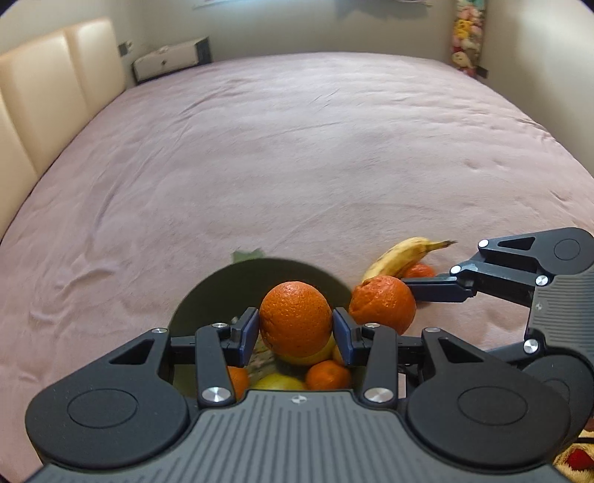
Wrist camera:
| the spot at (73,360) depth from viewpoint (cm) | 27.9 |
| the spot at (246,289) depth from viewpoint (cm) | 30.2 |
| the spot at (317,245) depth from viewpoint (cm) | 39.5 |
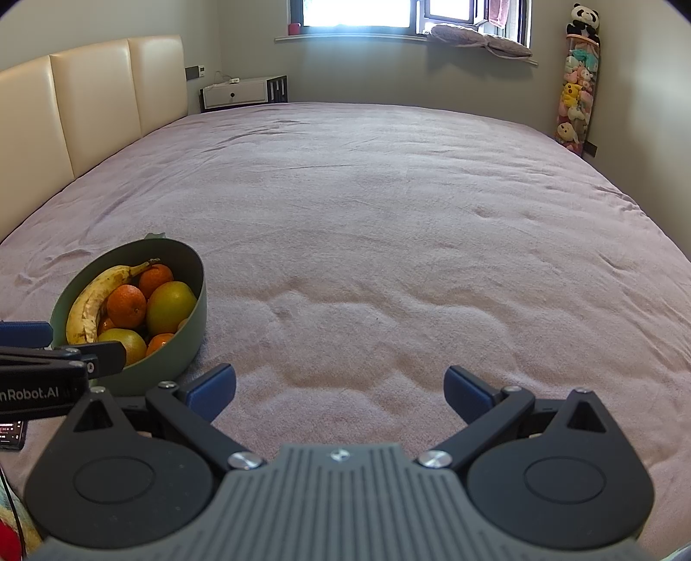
| the spot at (251,181) depth from viewpoint (cm) | 66.2 |
| the spot at (421,198) depth from viewpoint (cm) | 58.0 |
| the spot at (298,13) depth from viewpoint (cm) | 170.0 |
